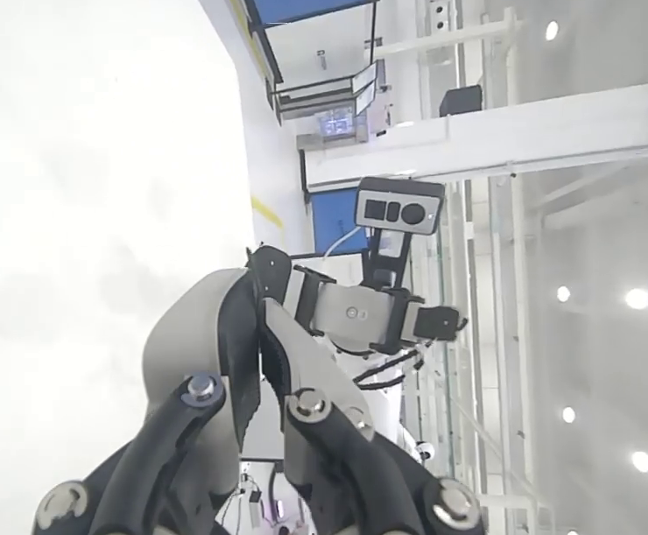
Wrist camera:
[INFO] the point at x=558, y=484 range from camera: 494 cm
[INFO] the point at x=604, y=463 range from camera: 436 cm
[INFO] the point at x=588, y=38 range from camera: 443 cm
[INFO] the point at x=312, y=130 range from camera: 445 cm
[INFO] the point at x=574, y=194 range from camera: 509 cm
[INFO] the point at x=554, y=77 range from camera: 483 cm
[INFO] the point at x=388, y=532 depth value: 6 cm
